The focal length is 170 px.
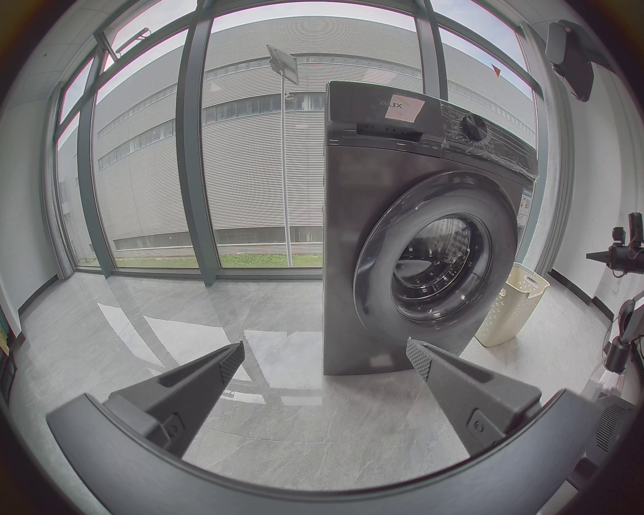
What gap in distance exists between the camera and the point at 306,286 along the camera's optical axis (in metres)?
1.12

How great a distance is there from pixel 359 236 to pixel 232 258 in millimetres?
1124

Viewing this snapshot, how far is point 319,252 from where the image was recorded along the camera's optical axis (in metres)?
1.18

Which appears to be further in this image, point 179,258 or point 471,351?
point 179,258

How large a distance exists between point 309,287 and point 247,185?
0.75 meters

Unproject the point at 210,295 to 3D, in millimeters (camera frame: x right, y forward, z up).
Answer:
(-718, 998, -248)

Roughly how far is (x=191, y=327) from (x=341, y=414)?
0.82 m

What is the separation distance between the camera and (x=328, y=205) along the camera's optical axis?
1.011ft

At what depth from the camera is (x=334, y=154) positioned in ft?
0.87

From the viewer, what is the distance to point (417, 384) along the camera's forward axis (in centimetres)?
51.2

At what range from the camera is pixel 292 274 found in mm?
1165

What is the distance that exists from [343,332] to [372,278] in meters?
0.21

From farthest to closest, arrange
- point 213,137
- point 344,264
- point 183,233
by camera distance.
point 183,233, point 213,137, point 344,264

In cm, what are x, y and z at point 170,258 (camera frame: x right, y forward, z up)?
(-125.0, 116.7, -1.1)

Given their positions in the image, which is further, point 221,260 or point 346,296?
point 221,260

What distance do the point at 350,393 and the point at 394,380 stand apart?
0.18 metres

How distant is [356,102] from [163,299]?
143.6cm

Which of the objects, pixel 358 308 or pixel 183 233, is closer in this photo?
pixel 358 308

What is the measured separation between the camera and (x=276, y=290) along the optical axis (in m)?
1.07

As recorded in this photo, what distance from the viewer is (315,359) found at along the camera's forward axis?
2.101 ft

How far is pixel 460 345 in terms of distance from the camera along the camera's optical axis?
518 millimetres

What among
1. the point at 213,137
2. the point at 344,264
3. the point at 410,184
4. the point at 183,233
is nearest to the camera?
the point at 410,184

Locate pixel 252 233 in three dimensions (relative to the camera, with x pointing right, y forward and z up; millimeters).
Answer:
(-459, 1114, 155)
